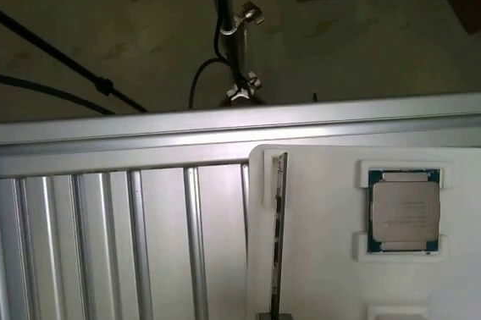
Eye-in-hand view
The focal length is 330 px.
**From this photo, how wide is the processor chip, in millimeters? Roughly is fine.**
43 millimeters.

